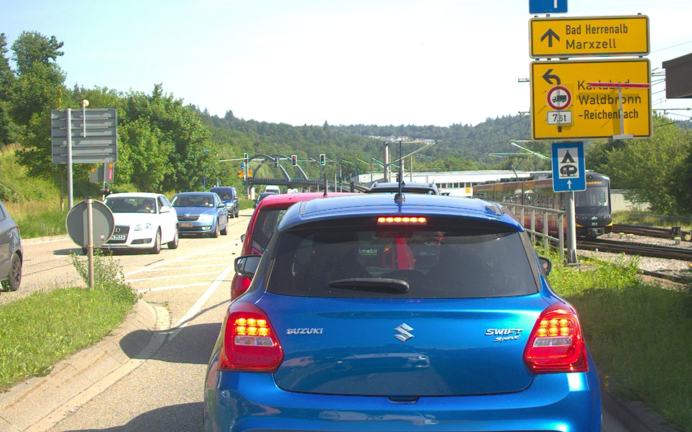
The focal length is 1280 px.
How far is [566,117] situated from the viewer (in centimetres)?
1915

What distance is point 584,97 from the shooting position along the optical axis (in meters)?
19.1

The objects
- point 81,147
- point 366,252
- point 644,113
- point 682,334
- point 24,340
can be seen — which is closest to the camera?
point 366,252

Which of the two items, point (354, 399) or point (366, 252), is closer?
point (354, 399)

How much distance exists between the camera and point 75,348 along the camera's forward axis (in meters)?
10.7

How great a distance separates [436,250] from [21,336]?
6453 millimetres

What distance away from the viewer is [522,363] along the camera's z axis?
17.3 ft

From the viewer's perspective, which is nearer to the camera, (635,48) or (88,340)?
(88,340)

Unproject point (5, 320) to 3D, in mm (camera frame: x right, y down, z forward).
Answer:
(-3184, 969, 11964)

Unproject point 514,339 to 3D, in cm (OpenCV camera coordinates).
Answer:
(70, 51, 530)

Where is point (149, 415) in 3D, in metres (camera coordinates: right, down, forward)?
(-1.33, 1.34, 8.64)

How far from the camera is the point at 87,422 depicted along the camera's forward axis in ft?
27.4

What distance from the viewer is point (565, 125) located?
19159mm

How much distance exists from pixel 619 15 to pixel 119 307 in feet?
31.7

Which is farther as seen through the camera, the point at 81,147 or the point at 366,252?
the point at 81,147

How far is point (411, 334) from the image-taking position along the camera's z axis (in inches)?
207

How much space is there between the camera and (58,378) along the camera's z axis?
928cm

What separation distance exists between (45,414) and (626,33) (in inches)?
509

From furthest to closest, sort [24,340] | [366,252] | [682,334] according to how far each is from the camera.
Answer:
1. [682,334]
2. [24,340]
3. [366,252]

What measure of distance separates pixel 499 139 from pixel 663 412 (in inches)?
456

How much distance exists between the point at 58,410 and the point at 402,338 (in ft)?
13.4

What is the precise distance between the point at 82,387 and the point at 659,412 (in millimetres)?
4163

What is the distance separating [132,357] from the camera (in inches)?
441
